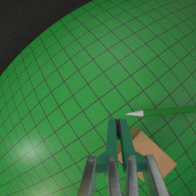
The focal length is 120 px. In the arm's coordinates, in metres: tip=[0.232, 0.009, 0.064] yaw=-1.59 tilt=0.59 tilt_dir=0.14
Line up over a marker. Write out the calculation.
Marker: pixel (167, 111)
Going straight down, the gripper lands at: (118, 122)
Error right in the image ≈ 0.079 m
Error up in the image ≈ 0.016 m
Image right, in the arm's axes = (cos(yaw), sin(yaw)) = (cos(-1.59), sin(-1.59)) = (-0.019, -1.000)
Image up, in the arm's axes = (-sin(yaw), cos(yaw)) = (1.000, -0.019)
Move = error right × image right + error up × image up = 0.079 × (-0.019, -1.000) + 0.016 × (1.000, -0.019) = (0.014, -0.079) m
Target = tip + move = (0.232, 0.009) + (0.014, -0.079) = (0.246, -0.070) m
Length of the move = √(0.014² + (-0.079)²) = 0.080 m
Lined up to begin with (within 0.02 m)? 0.080 ≥ 0.02, so no
